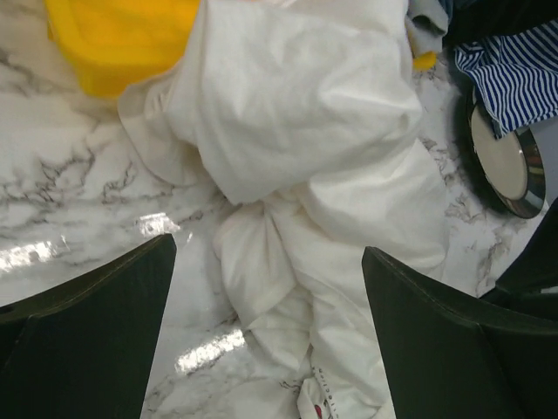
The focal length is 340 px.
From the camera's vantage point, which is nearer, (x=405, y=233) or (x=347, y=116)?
(x=347, y=116)

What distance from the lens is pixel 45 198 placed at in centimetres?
20.8

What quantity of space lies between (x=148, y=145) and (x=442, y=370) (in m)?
0.225

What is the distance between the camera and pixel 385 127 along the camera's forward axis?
0.182 m

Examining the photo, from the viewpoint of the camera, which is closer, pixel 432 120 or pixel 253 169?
pixel 253 169

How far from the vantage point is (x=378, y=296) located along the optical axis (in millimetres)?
128

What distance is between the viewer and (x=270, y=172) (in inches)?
7.84

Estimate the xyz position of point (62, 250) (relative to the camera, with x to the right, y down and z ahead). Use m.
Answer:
(-0.134, 0.022, 0.206)

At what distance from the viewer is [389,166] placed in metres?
0.260

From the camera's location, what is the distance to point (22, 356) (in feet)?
0.212

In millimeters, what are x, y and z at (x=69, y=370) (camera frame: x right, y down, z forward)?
(-49, 36, 78)

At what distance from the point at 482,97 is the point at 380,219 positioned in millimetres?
404

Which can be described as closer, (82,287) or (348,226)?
(82,287)

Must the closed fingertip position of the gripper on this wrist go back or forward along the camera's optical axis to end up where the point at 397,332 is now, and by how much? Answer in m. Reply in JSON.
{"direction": "back", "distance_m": 0.041}

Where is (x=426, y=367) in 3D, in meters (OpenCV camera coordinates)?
(0.037, 0.039, 0.085)

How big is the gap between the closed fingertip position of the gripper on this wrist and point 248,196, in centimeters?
8.0

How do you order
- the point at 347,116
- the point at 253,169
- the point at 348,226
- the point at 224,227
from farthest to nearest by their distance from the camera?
the point at 224,227
the point at 348,226
the point at 253,169
the point at 347,116

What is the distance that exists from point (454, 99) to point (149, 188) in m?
0.478

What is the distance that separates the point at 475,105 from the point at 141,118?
491 mm

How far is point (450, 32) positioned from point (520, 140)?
22.9cm

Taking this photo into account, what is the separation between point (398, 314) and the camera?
106 mm

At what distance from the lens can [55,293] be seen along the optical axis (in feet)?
0.307

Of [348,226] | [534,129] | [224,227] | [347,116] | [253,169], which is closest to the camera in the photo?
[347,116]

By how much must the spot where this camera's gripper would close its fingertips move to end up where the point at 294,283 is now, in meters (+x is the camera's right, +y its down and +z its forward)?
(0.016, 0.032, 0.101)

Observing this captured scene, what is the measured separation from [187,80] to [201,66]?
13 mm

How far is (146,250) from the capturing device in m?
0.130

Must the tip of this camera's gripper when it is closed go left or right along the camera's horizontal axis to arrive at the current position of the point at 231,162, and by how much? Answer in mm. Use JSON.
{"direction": "left", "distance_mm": 23}
